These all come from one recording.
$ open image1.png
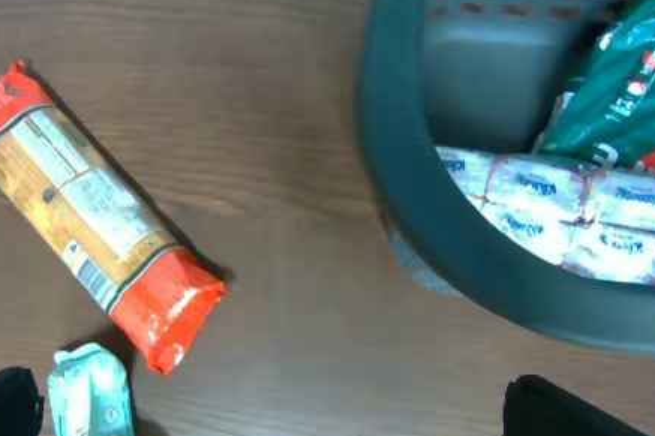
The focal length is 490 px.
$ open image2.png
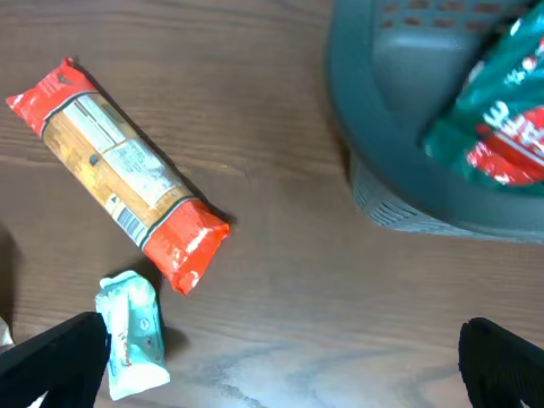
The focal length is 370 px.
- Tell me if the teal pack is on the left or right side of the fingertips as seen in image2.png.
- Left
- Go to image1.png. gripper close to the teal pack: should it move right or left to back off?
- Left
